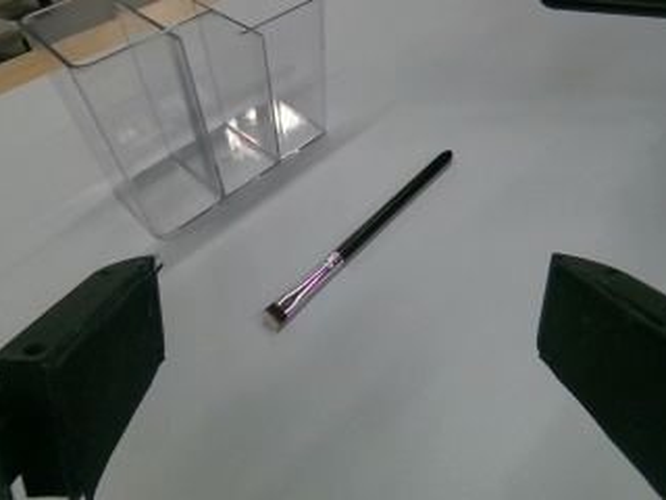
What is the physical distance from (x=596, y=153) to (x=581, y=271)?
0.22 m

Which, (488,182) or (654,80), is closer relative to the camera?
(488,182)

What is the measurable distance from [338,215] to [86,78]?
0.14 metres

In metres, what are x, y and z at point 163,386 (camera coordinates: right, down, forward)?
(-0.073, 0.058, 0.188)

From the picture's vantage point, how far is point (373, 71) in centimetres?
33.2

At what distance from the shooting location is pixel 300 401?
0.605 feet

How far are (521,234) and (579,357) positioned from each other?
0.16 m

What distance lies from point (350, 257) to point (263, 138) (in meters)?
0.08

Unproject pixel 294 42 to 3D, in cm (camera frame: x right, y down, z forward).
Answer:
(-2.0, -10.3, 22.4)

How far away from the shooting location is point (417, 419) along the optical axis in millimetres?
180

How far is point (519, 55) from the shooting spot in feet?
1.12

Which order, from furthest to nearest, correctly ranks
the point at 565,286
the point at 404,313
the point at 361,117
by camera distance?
the point at 361,117, the point at 404,313, the point at 565,286

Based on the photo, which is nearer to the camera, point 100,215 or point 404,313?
point 404,313

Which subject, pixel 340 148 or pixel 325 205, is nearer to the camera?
pixel 325 205

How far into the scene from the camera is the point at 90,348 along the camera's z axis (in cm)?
6.7

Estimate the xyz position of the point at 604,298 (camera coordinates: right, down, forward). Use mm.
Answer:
(47, 8, 80)

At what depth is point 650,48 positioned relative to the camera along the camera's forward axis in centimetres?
34.1

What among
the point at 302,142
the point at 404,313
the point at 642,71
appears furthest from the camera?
the point at 642,71

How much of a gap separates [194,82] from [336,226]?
99mm

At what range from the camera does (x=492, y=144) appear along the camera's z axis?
28.0 cm

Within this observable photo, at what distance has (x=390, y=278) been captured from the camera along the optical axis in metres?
0.22

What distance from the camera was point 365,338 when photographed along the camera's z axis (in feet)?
0.66

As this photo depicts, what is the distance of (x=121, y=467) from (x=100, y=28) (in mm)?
192
